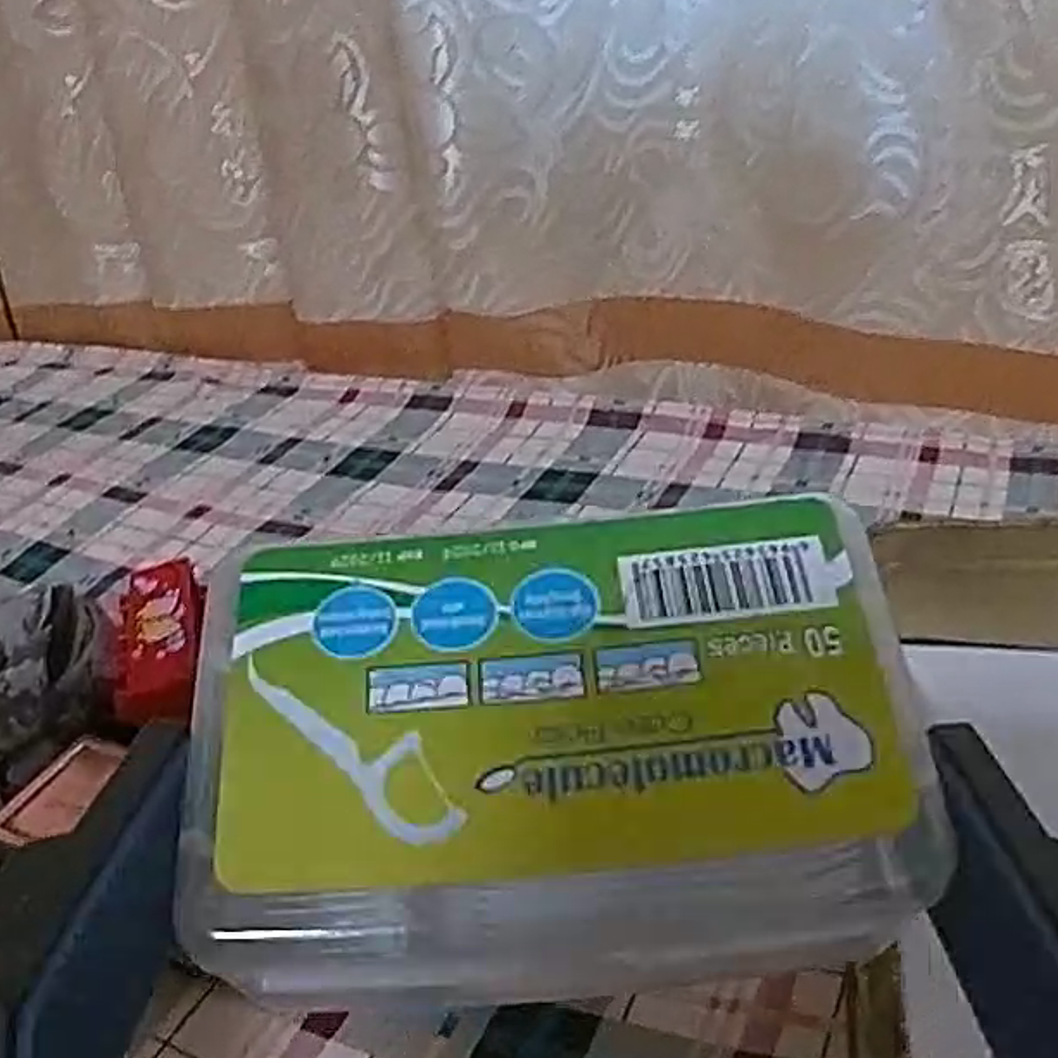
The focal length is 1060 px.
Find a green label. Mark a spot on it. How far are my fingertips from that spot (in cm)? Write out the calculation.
Where the fingertips would meet: pixel (562, 745), depth ≈ 12.9 cm
Green label: pixel (553, 732), depth ≈ 10.2 cm
Ahead = object depth − fingertip depth = 10.2 − 12.9 = -2.7 cm
Right of the fingertips ≈ -0.1 cm
Down from the fingertips ≈ -0.9 cm
Distance = √(ahead² + right² + down²) = √((-2.7)² + (-0.1)² + (-0.9)²) = 2.8 cm
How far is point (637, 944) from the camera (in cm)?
9.1
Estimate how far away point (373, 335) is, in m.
0.495
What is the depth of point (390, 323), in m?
0.486
